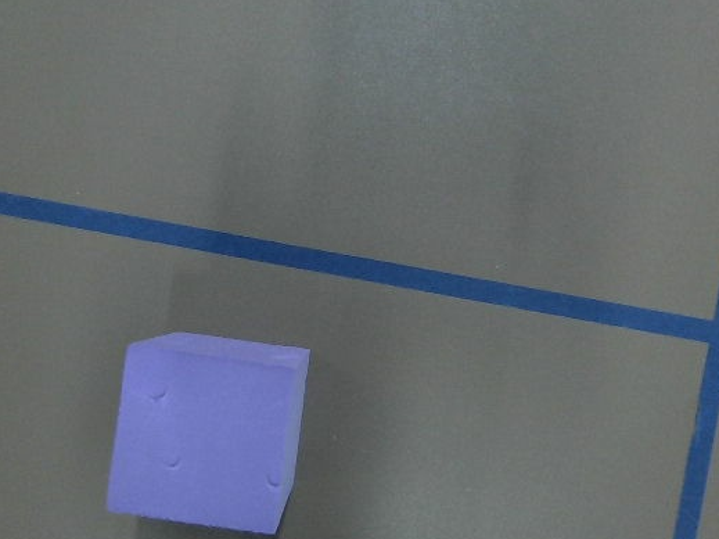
Q1. What's the range from the camera to the point at (504, 322), in centimetres?
A1. approximately 28.6 cm

Q2. Compute the depth of the point at (614, 180) in camera coordinates. I need it in centimetres.
A2. approximately 28.7 cm

Q3. For this image, determine the depth of the point at (654, 198). I need it in centimetres.
A3. approximately 28.7 cm

Q4. Distance, the point at (614, 180) to the point at (229, 20), in centimetres?
A4. approximately 18.7 cm

Q5. Is it more than 60 cm from the camera to the point at (229, 20)? Write 1 for yes and 0 for no.
A5. 0

Q6. What depth does the camera see the point at (643, 517) at, in centimetres?
A6. approximately 28.4 cm

Q7. Looking at this photo, what's the depth of the point at (412, 288), in centimetres?
A7. approximately 28.6 cm

